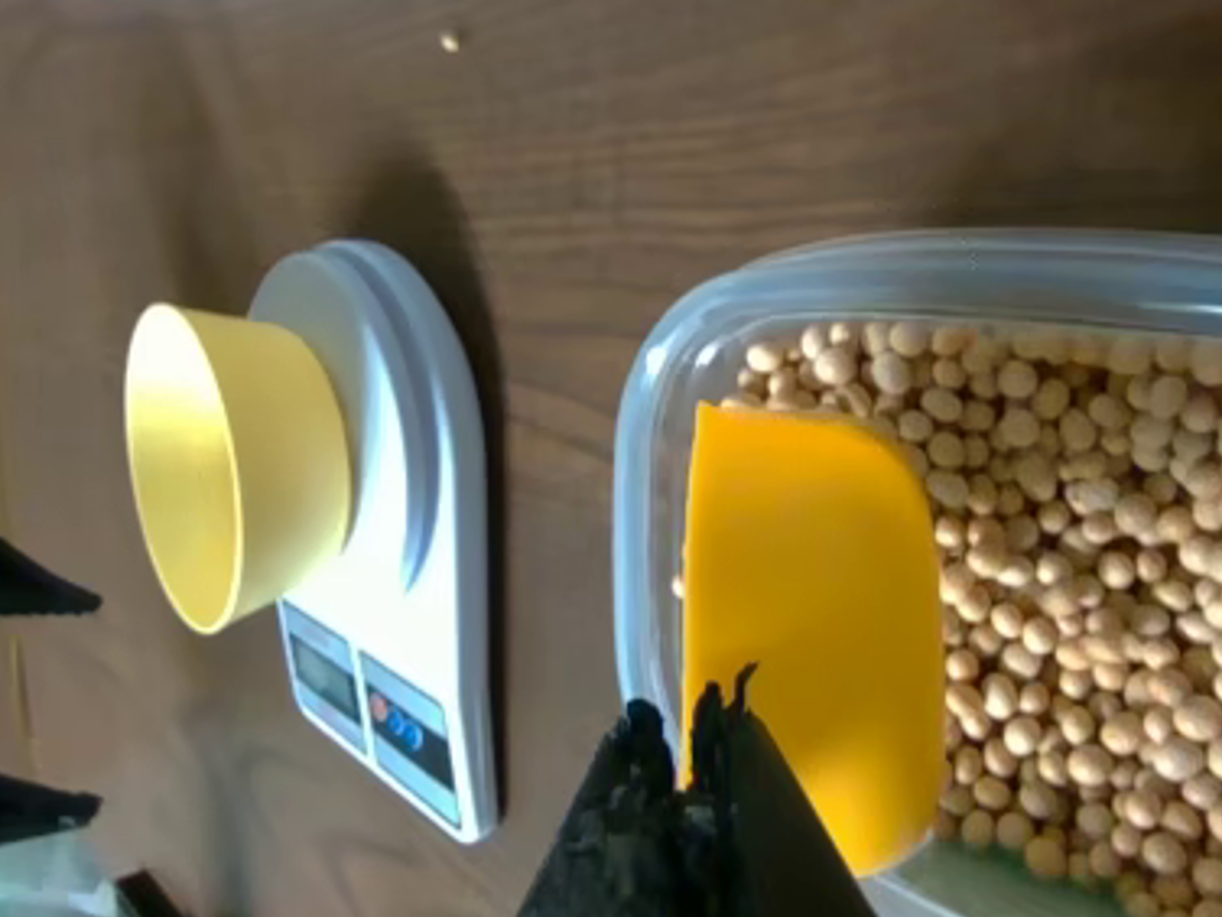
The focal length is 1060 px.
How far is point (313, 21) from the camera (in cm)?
44.4
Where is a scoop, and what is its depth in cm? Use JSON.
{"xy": [807, 557], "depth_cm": 12.7}
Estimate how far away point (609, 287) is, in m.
0.322
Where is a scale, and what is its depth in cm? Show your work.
Location: (381, 616)
Edge pixels: (355, 243), (404, 794)
Apparent span = sqrt((404 - 355)^2 + (794 - 243)^2) = 553 px
Actual span ≈ 22.1 cm
Depth = focal length * actual span / apparent span = 1060 * 22.1 / 553 = 42.4 cm
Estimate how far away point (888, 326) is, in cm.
17.6
